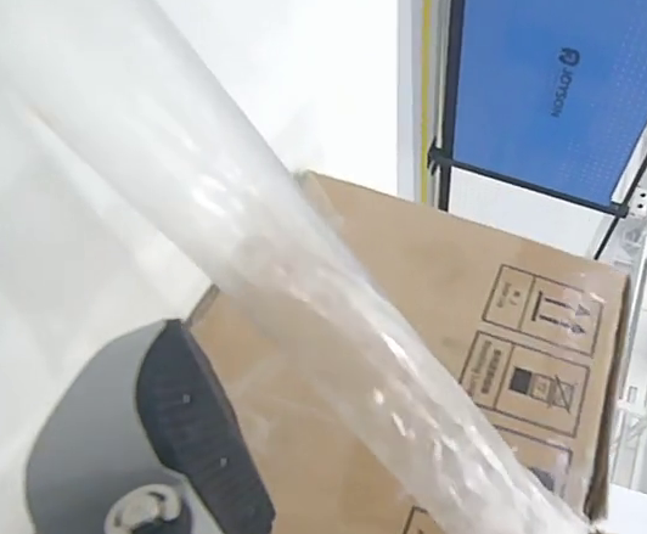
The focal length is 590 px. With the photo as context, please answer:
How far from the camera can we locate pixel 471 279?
0.798 ft

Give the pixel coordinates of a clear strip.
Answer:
(304, 242)

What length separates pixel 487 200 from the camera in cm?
328.4

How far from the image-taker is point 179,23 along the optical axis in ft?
0.664

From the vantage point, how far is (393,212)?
0.271 m

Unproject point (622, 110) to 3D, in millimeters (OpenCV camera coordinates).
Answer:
(1298, -718, 2431)

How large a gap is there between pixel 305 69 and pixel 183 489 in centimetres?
23.3

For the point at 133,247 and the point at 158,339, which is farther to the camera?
the point at 133,247

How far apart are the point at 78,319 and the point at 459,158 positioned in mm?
3102

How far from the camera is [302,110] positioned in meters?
0.293

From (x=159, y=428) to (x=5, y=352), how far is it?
0.100m

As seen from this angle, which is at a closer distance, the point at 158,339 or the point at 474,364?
the point at 158,339

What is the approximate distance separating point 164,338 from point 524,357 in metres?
0.152

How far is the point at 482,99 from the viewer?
2.777 m

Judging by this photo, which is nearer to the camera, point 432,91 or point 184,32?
point 184,32

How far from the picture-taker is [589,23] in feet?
7.382

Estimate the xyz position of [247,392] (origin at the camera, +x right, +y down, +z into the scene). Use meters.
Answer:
(-0.027, 0.045, 0.219)

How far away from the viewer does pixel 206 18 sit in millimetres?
212
